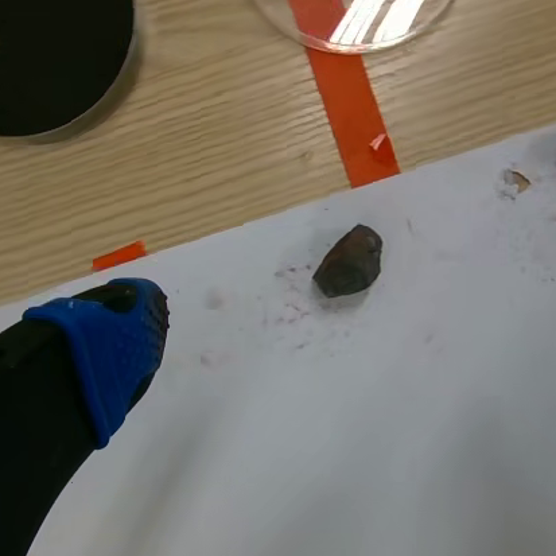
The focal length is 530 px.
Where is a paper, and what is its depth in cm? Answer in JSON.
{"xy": [412, 446], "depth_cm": 20.3}
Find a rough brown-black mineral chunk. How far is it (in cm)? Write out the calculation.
Position in the image: (349, 268)
Endpoints: (323, 294), (380, 237)
Apparent size = √((380 − 323)² + (294 − 237)²) = 81 px
Physical size ≈ 2.9 cm
Depth = focal length × physical size ÷ apparent size = 530 × 2.9 ÷ 81 = 19.0 cm
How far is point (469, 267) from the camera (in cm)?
20.4
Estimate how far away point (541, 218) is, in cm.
20.5
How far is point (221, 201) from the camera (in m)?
0.202
